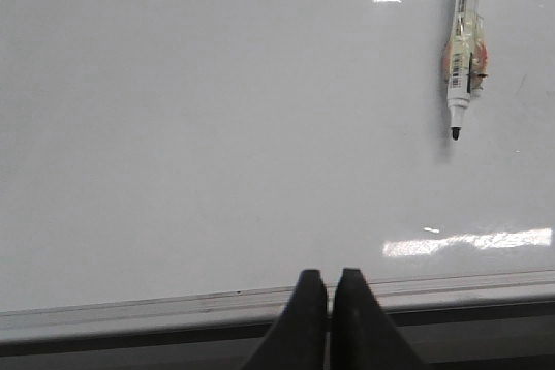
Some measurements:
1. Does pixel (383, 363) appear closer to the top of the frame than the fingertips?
No.
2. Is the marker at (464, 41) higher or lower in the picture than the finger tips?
Higher.
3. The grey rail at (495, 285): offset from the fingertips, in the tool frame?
Right: 0.107 m, then down: 0.114 m, then forward: 0.175 m.
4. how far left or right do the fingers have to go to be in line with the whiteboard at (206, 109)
Left: 0.083 m.
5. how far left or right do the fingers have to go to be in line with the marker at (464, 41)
Right: 0.092 m.
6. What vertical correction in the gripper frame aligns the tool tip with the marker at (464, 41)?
Up: 0.027 m.
